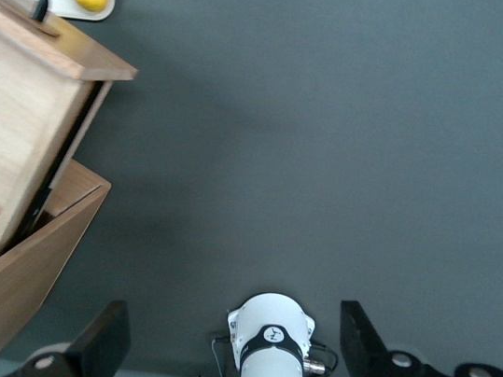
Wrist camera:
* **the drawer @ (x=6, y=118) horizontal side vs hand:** Left
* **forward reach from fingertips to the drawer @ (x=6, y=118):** 8.6 in
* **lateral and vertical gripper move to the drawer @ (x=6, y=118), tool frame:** Left by 9.5 in, up by 3.6 in
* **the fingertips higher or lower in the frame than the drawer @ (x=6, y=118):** Lower
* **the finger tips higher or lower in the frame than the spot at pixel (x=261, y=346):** Higher
